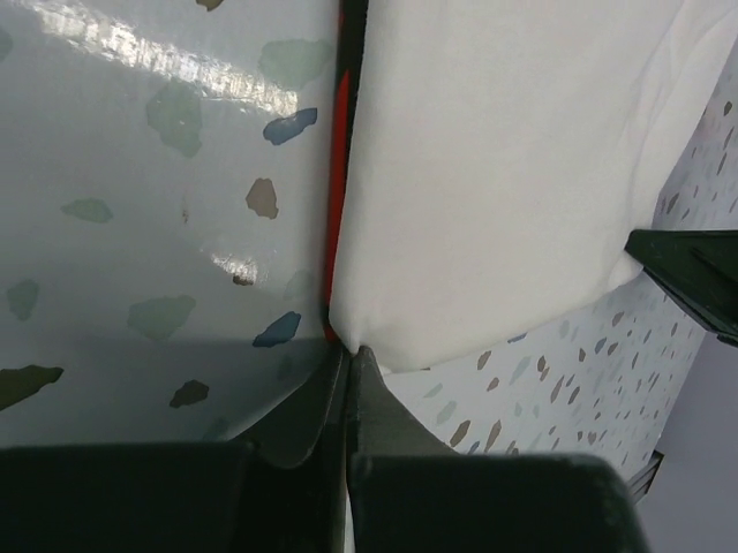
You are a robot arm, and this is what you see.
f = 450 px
Q: How far is the spot at (465, 37) from me, looking through this camera? In centimeters, please. Round it.
A: 13 cm
Q: I want to know how far the spot at (441, 163) is from the camera. In centimeters, please. Round it.
A: 14 cm
Q: When you look at this photo, can you tell me which of the two, the spot at (296, 325) or the spot at (50, 289), is positioned farther away from the camera that took it?
A: the spot at (296, 325)
